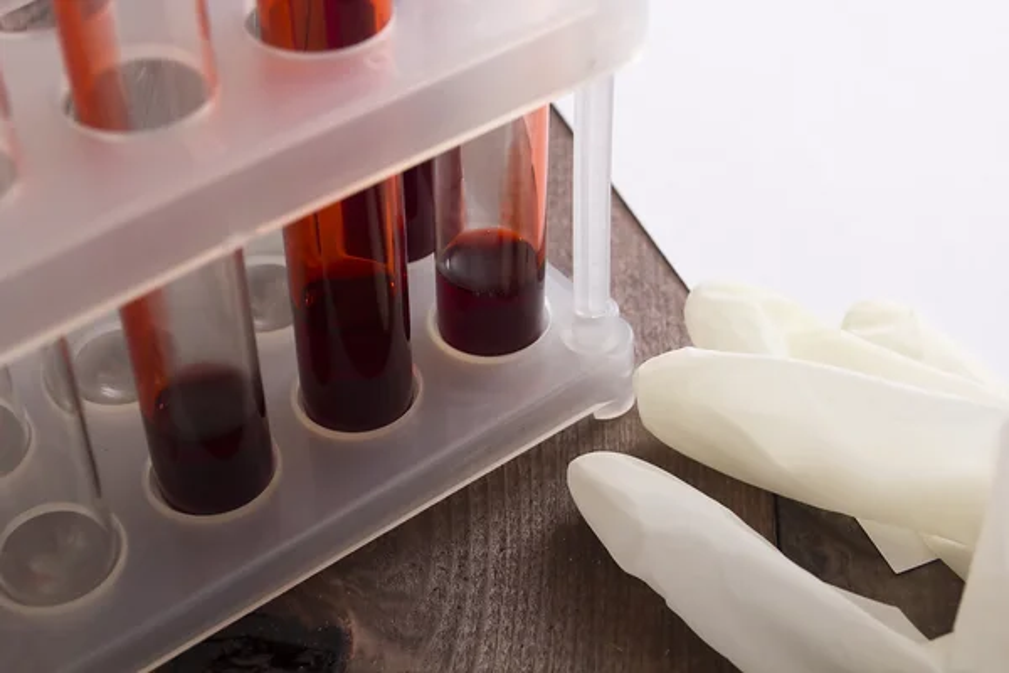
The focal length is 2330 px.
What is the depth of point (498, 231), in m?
0.32
